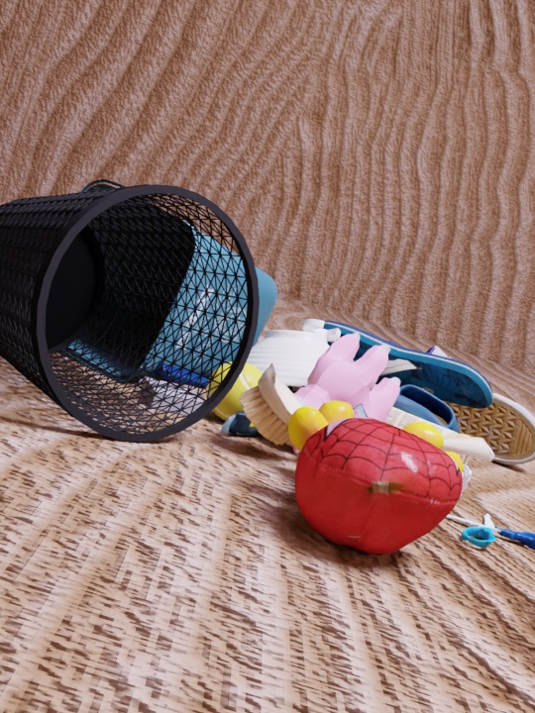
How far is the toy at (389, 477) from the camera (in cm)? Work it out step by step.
Edges: (294, 484), (463, 484)
Real size across the line of sight ≈ 13.6 cm
Apparent size = 463 − 294 = 169 px
Focal length ≈ 910 px
Depth = focal length × real size / apparent size = 910 × 13.6 / 169 = 73.2 cm
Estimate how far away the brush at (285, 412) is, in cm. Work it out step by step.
Edges: (259, 384), (491, 461)
Real size across the line of sight ≈ 23.8 cm
Apparent size = √((491 − 259)² + (461 − 384)²) = 244 px
Depth = focal length × real size / apparent size = 910 × 23.8 / 244 = 88.8 cm
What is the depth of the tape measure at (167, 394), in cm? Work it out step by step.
Edges: (136, 391), (203, 404)
Real size across the line of sight ≈ 7.1 cm
Apparent size = √((203 − 136)² + (404 − 391)²) = 68 px
Depth = focal length × real size / apparent size = 910 × 7.1 / 68 = 95.0 cm
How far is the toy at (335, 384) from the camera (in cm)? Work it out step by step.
Edges: (270, 402), (394, 402)
Real size across the line of sight ≈ 13.2 cm
Apparent size = 394 − 270 = 124 px
Depth = focal length × real size / apparent size = 910 × 13.2 / 124 = 96.9 cm
